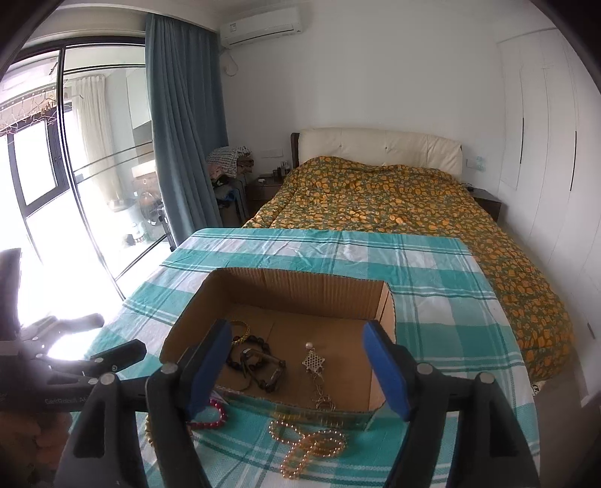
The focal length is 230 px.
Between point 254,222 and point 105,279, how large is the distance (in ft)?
4.257

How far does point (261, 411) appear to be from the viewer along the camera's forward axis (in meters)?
0.242

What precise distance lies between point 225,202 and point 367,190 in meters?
1.325

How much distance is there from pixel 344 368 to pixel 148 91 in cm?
200.7

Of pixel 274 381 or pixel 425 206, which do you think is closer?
pixel 274 381

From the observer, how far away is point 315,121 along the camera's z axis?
6.612ft

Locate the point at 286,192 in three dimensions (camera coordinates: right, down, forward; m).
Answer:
(-0.078, -0.571, 1.886)

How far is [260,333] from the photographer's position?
375 millimetres

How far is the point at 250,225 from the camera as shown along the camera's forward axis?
1370mm

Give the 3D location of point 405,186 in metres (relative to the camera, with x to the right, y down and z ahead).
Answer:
(0.917, -0.617, 1.715)

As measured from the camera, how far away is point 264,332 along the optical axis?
0.376 metres

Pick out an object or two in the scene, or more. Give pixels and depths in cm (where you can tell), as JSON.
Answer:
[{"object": "silver pendant", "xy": [314, 362], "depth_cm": 30.5}, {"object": "gold bead necklace", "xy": [312, 447]}]

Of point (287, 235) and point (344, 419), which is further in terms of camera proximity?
point (287, 235)

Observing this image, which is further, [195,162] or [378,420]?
[195,162]

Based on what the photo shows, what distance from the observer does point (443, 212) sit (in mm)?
1373

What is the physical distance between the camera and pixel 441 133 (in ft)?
5.620

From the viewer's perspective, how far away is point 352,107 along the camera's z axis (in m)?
1.847

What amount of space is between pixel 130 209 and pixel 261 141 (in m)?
1.795
